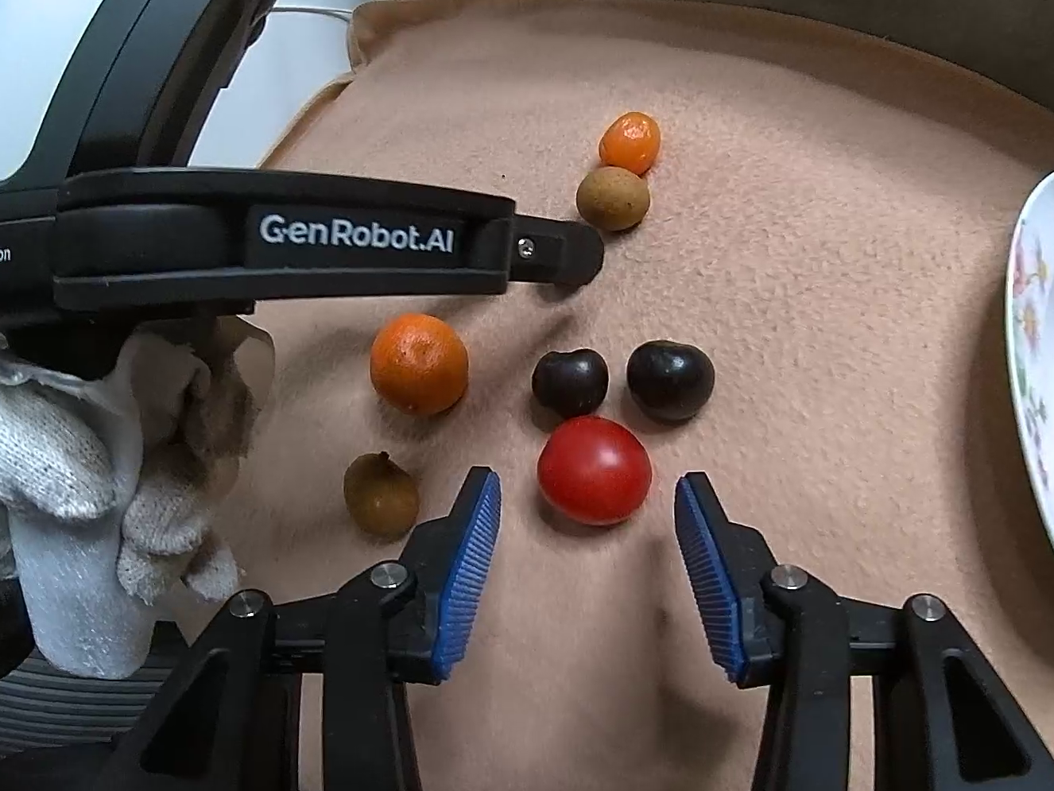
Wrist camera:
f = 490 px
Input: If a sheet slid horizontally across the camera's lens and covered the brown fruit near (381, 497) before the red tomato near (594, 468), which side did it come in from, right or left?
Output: Left.
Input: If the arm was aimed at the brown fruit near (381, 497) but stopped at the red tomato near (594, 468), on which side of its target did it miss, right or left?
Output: Right.
